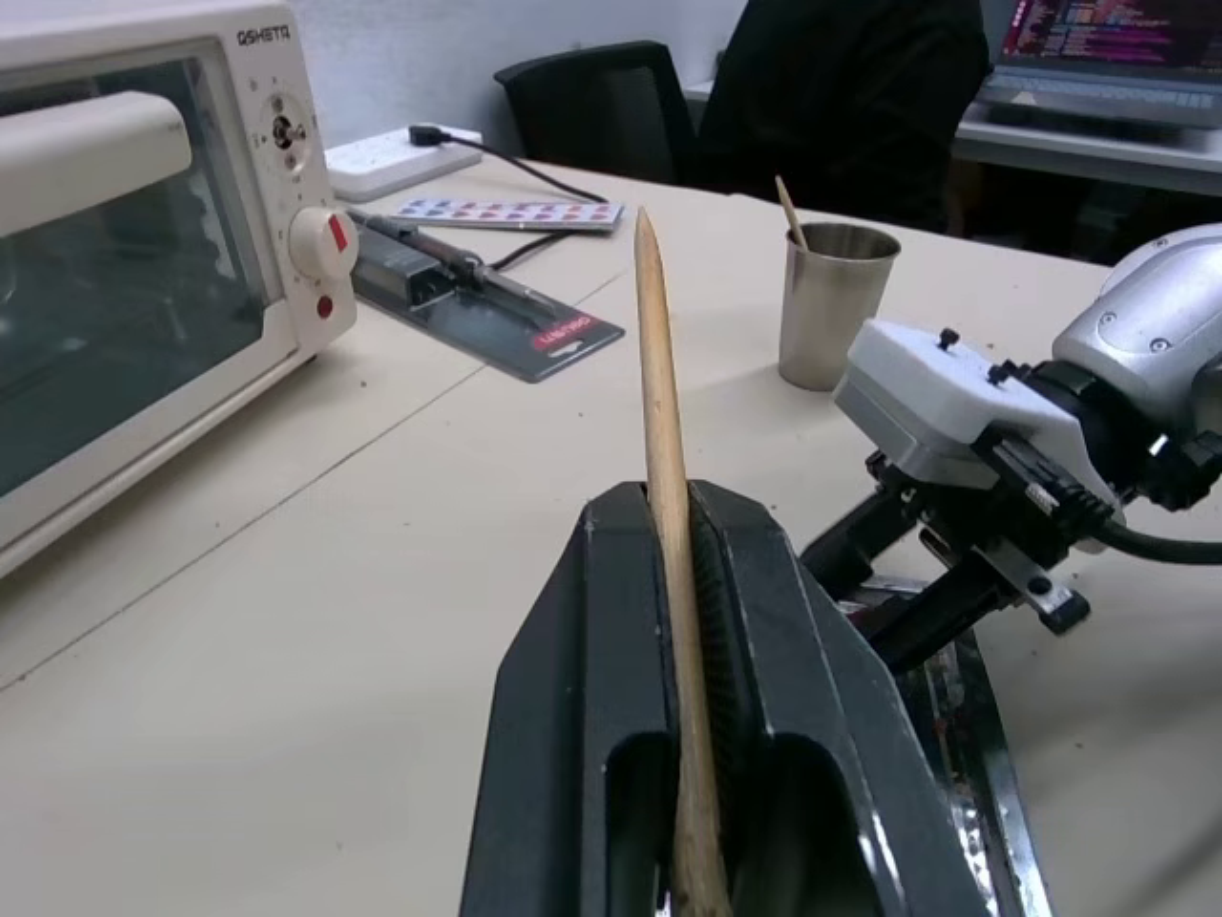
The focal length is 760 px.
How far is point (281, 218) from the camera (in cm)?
37.1
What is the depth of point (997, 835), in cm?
22.2
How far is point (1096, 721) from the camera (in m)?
0.254
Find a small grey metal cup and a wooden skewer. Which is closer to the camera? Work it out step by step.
Small grey metal cup: at (837, 277), depth ≈ 40.8 cm
Wooden skewer: at (697, 889), depth ≈ 6.6 cm
Compare the depths: 6.6 < 40.8
Closer to the camera: wooden skewer
